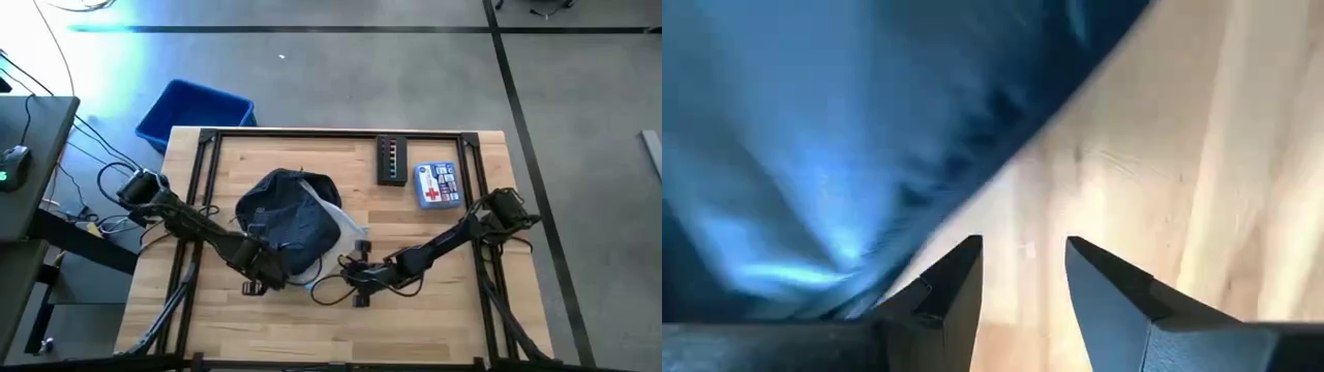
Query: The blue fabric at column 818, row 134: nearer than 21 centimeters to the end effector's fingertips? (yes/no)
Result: Yes
